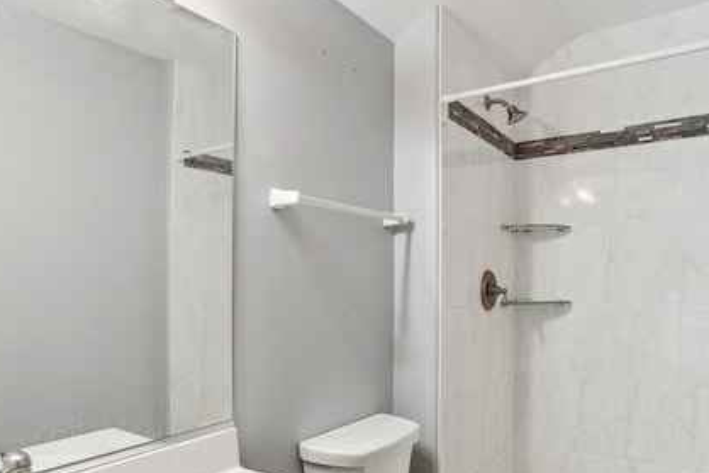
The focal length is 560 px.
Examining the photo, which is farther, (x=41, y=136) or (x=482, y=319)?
(x=482, y=319)

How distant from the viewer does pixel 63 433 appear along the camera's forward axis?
1004 millimetres

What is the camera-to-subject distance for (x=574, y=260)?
2602mm

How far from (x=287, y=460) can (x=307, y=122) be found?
958 millimetres

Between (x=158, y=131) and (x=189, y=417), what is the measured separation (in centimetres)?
64

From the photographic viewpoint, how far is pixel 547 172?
269 cm

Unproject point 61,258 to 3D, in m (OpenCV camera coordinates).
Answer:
(-0.55, 0.04, 1.02)

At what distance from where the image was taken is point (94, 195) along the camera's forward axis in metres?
1.08

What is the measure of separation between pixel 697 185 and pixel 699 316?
1.75 feet

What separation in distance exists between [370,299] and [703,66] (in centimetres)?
171

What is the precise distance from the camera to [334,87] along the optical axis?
176 centimetres

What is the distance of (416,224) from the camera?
2.00m

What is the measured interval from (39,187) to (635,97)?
2397 millimetres

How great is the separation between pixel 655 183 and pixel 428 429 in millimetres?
1453

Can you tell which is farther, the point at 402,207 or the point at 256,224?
the point at 402,207

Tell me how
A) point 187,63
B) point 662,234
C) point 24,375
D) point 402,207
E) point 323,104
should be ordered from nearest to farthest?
point 24,375 < point 187,63 < point 323,104 < point 402,207 < point 662,234

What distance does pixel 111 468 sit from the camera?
1.03m

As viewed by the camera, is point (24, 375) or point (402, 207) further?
point (402, 207)

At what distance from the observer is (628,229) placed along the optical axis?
249 cm

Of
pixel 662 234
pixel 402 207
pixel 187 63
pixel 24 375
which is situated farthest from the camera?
pixel 662 234

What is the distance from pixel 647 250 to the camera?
2.45 meters

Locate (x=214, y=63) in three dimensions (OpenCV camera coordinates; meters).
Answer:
(-0.34, -0.41, 1.35)

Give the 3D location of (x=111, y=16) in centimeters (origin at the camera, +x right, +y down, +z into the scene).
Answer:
(-50, -45, 115)
